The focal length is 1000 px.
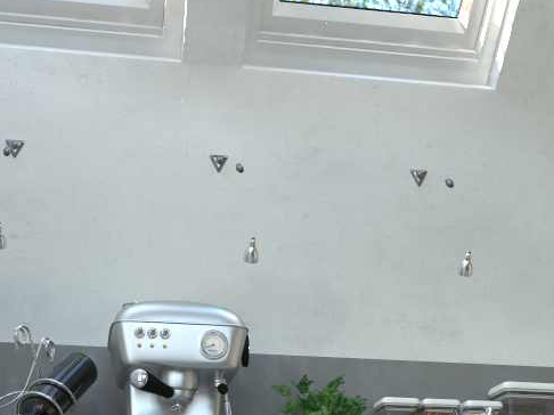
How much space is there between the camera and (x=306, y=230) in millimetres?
2934

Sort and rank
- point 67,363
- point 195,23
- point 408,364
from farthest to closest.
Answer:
point 195,23
point 408,364
point 67,363

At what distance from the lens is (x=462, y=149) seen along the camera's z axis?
3138mm

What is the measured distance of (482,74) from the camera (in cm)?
330

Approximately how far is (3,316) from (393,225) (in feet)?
3.81

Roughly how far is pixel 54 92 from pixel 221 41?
20.3 inches

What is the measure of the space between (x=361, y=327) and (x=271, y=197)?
46cm

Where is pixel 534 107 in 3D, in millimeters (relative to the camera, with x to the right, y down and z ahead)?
(802, -299, 3246)

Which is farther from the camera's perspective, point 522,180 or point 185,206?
point 522,180

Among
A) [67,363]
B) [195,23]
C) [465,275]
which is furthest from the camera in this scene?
[195,23]

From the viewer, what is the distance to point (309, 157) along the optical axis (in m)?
3.02

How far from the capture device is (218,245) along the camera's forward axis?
2860 mm

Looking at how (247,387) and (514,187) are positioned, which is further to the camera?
(514,187)

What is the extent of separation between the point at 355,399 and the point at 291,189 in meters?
0.71

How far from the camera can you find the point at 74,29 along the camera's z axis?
3.06 metres

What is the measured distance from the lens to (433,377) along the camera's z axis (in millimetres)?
2829

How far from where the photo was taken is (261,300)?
2.83m

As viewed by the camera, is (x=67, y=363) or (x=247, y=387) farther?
(x=247, y=387)

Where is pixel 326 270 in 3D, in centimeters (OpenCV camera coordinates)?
(14, 18, 290)

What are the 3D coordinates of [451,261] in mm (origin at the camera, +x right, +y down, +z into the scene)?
(517, 163, 2990)

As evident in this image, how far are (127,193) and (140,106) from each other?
0.90 feet

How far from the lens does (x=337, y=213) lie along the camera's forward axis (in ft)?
9.76

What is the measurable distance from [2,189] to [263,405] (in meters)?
0.94
